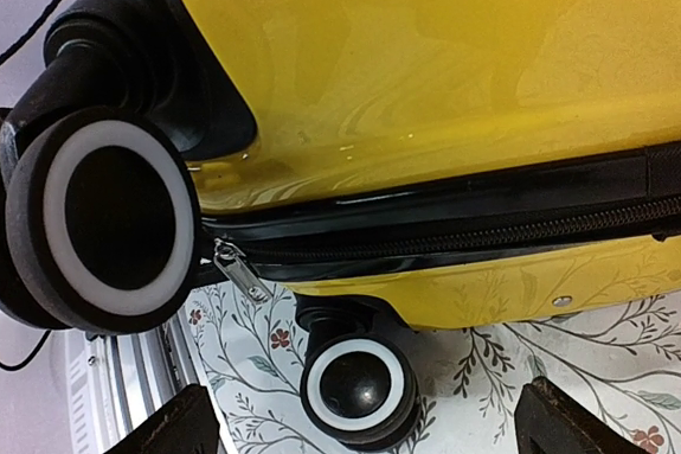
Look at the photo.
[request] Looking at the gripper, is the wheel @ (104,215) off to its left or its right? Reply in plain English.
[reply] In this image, the wheel @ (104,215) sits on the gripper's left.
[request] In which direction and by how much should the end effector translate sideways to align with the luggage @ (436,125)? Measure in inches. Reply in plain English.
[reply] To line the gripper up with the luggage @ (436,125), it needs to move 0.7 inches to the right.
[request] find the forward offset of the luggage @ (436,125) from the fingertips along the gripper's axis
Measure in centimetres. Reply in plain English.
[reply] Along the tool axis, the luggage @ (436,125) sits beyond the tool tip by 3.5 centimetres.
